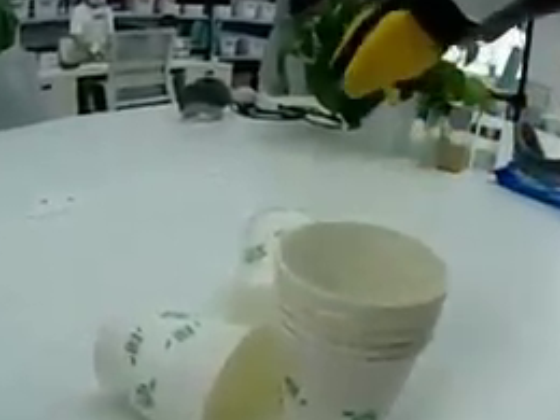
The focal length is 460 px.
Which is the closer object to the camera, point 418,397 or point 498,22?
point 498,22

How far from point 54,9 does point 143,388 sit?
17.879 ft

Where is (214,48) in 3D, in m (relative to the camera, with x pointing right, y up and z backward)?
(-0.668, 1.684, -4.481)

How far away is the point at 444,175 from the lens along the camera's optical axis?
759 mm

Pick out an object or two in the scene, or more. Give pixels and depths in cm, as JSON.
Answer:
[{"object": "tipped paper cup", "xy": [186, 382], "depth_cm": 18.6}]

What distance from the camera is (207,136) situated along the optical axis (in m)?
0.86

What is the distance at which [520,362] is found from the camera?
0.959 ft

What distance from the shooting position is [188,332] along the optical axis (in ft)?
0.67

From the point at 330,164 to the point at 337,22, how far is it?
10.41 inches

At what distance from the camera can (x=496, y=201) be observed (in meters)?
0.66

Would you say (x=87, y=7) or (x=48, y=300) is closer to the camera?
(x=48, y=300)

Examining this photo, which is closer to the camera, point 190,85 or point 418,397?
point 418,397

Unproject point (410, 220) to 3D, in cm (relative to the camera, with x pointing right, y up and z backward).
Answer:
(15.7, -1.0, -53.6)

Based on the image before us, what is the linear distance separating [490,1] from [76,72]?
3.06 metres

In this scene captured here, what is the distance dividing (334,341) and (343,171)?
0.56 m

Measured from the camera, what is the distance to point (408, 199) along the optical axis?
614mm

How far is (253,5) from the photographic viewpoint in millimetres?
5293

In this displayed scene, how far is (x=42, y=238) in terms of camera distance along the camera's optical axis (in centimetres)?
42.1
